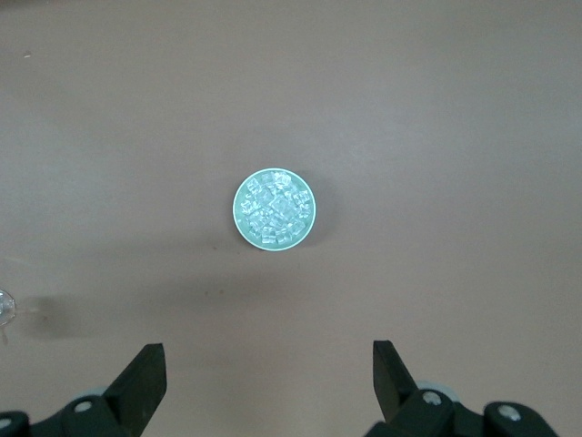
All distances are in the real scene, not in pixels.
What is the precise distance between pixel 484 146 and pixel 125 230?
65.1cm

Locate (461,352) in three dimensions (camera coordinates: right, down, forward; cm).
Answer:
(31.2, 24.6, 64.7)

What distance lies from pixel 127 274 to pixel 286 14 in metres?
0.535

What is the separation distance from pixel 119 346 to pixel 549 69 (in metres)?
0.909

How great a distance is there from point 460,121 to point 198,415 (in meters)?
0.719

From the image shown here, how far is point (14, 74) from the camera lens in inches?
23.80

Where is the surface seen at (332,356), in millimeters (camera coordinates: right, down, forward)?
(73, 252, 650)

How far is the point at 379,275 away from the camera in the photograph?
0.634 m

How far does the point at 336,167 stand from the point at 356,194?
0.058 metres

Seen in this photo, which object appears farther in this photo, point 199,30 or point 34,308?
point 34,308

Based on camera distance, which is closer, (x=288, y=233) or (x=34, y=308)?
(x=288, y=233)

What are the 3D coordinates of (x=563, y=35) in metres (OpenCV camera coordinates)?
(0.457, -0.311, 0.591)

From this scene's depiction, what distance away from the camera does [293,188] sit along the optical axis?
1.894ft

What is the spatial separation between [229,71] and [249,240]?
0.957 feet

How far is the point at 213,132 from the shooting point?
2.008 ft

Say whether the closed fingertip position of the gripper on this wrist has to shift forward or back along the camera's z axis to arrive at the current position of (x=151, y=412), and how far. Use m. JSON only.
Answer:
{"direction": "back", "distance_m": 0.031}

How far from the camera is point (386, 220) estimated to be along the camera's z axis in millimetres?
624

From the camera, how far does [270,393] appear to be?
658 millimetres

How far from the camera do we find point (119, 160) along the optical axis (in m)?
0.618

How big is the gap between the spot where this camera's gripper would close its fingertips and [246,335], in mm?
512

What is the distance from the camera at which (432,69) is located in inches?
23.54

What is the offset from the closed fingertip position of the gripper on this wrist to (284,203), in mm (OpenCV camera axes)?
(-4, -87, 421)

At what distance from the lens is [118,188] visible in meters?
0.622

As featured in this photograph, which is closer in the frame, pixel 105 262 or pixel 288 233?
pixel 288 233

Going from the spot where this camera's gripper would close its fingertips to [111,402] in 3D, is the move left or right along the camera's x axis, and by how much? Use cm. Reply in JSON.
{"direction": "left", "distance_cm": 4.7}
